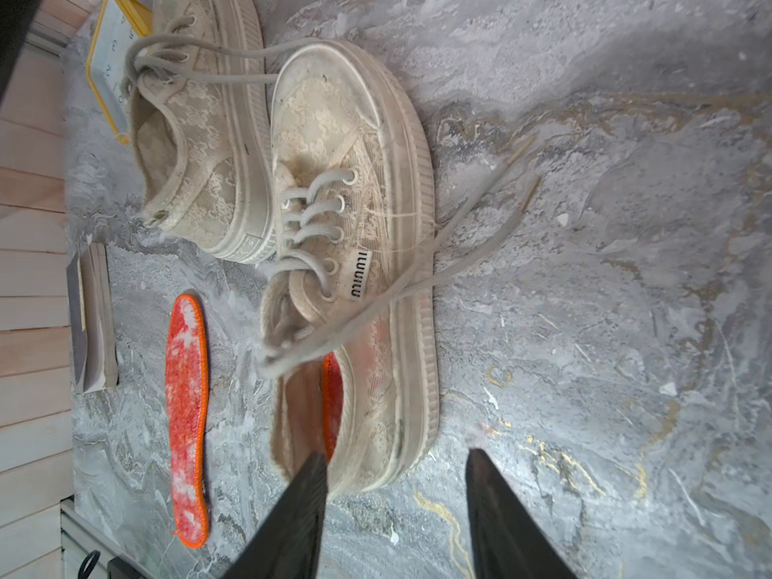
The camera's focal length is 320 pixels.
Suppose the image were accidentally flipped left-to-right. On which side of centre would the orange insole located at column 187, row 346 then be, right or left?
Right
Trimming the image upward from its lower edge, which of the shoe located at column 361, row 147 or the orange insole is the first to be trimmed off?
The orange insole
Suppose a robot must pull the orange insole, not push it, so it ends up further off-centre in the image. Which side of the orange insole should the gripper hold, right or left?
Left
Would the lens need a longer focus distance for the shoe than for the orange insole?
No
